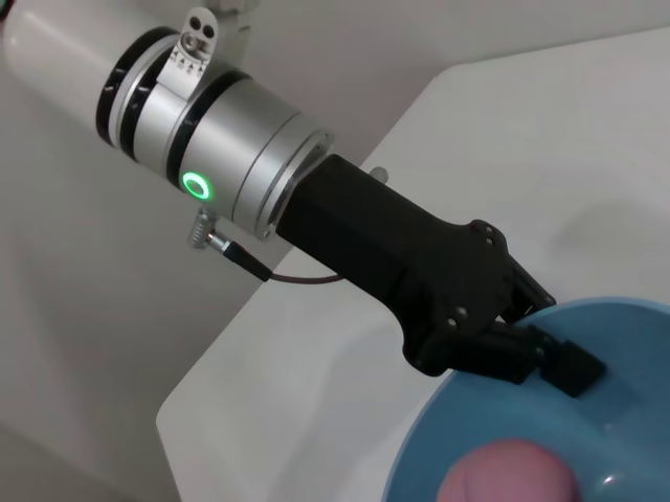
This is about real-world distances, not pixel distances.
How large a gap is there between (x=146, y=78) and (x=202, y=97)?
2.6 centimetres

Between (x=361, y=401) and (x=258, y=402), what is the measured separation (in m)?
0.153

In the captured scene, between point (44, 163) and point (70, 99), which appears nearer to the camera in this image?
point (70, 99)

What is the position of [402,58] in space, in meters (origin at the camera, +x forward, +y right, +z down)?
(0.897, 0.085, -0.274)

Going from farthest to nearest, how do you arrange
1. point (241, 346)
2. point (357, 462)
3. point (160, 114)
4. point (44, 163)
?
point (44, 163) → point (241, 346) → point (357, 462) → point (160, 114)

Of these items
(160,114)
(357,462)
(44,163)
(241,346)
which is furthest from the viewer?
(44,163)

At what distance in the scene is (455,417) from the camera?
34.0cm

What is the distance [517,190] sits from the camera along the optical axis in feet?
1.828

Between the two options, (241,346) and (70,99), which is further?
(241,346)

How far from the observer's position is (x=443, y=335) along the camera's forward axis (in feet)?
0.917

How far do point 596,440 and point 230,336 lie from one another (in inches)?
20.48

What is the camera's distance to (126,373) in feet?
4.338

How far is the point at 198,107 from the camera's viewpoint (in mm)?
285

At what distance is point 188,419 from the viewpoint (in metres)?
0.709

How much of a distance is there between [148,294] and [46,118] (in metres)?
0.366

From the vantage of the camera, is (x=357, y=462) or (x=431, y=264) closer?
(x=431, y=264)

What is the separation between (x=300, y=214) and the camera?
29.7 cm

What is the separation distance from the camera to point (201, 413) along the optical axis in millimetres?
697

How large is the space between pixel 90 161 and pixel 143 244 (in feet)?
0.569

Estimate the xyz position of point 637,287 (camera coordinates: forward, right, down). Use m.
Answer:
(0.403, 0.186, 0.022)

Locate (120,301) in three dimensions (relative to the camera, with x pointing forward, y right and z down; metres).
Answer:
(1.207, -0.419, 0.093)

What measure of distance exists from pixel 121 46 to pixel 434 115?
0.550 m

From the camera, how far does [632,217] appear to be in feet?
1.453
